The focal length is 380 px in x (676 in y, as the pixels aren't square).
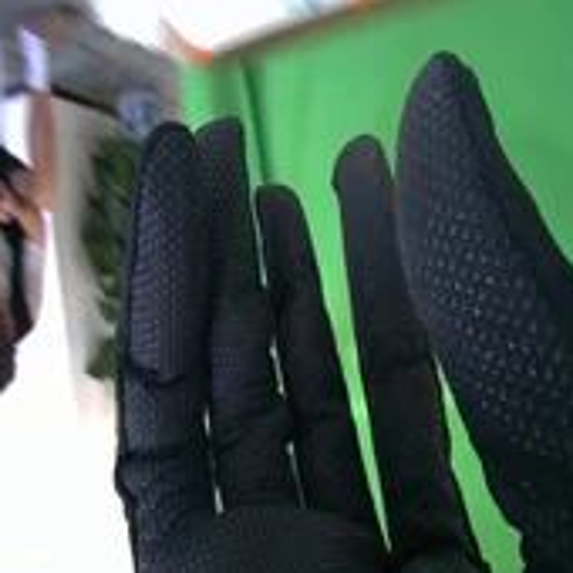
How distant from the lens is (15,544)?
9.347ft

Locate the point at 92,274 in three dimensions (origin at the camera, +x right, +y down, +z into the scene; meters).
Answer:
(-1.398, -0.044, 2.914)

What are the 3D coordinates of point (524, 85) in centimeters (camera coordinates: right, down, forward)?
(66.3, -31.6, 101.2)

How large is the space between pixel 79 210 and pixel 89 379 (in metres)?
0.68

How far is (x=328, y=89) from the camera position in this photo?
3.927 ft

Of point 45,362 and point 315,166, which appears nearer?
point 315,166

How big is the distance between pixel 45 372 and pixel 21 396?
215 millimetres

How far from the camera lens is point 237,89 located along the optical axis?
4.088ft

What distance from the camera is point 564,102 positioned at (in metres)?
0.98

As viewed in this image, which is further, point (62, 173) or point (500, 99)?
point (62, 173)

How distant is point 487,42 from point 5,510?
3388 mm

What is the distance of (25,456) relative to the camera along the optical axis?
278.7cm

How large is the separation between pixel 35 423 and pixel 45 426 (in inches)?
3.03

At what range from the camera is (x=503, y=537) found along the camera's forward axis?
106.6 cm

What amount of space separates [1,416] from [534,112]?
3.31 meters

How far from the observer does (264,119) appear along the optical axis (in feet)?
4.12

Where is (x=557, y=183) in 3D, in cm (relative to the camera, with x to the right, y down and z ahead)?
(75.8, -16.3, 99.6)

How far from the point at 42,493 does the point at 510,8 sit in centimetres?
316.3

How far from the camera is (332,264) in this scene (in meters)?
1.21

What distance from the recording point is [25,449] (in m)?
2.79
